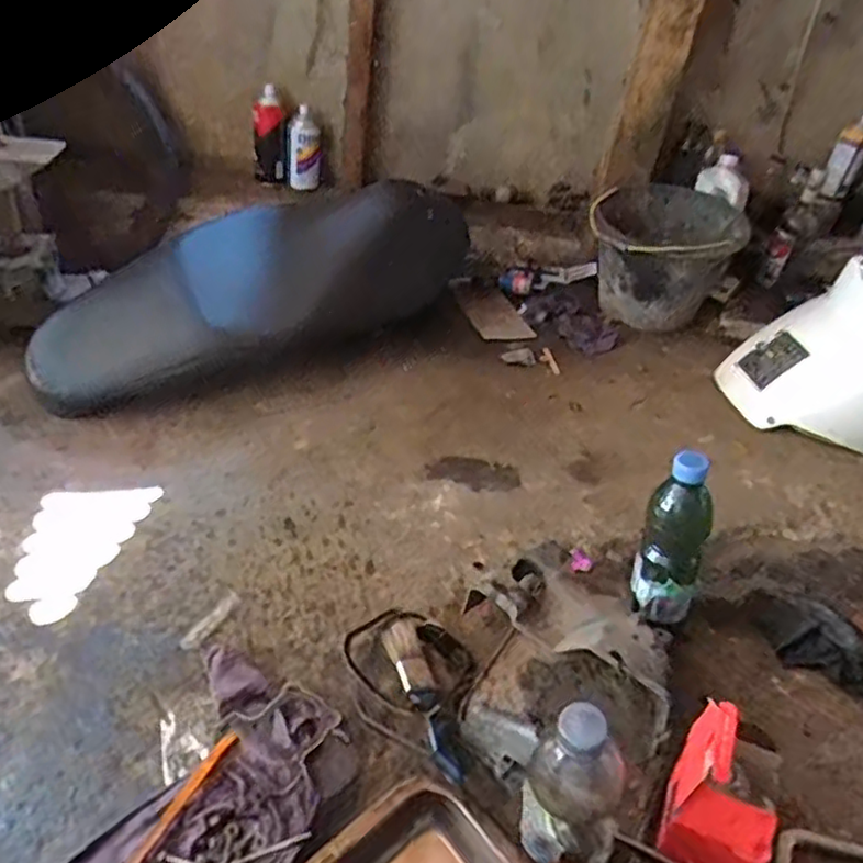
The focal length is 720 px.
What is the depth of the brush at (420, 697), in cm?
73.4
